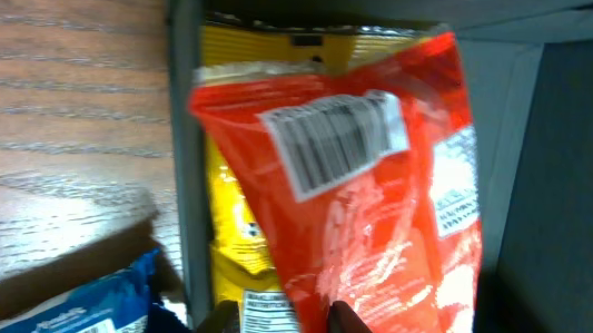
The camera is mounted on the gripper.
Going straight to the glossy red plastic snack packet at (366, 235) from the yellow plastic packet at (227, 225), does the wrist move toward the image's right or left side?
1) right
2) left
1
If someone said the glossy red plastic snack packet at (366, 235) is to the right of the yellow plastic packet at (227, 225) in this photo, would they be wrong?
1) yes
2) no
2
